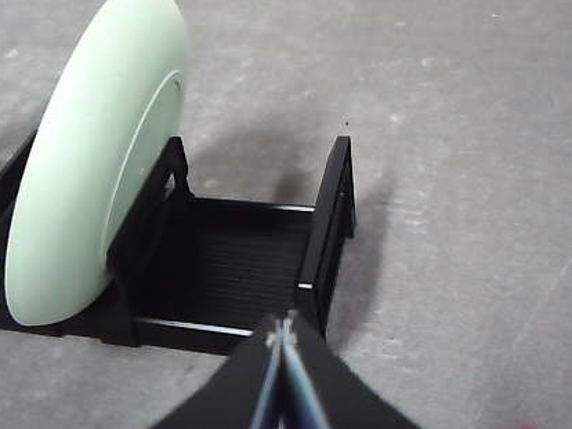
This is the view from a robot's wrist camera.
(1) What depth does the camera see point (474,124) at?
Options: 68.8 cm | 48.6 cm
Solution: 48.6 cm
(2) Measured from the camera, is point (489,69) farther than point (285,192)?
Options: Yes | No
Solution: Yes
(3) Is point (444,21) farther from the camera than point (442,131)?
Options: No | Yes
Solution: Yes
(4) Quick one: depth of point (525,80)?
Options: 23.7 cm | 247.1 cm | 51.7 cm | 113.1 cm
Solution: 51.7 cm
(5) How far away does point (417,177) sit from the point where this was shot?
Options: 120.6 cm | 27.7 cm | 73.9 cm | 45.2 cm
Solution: 45.2 cm
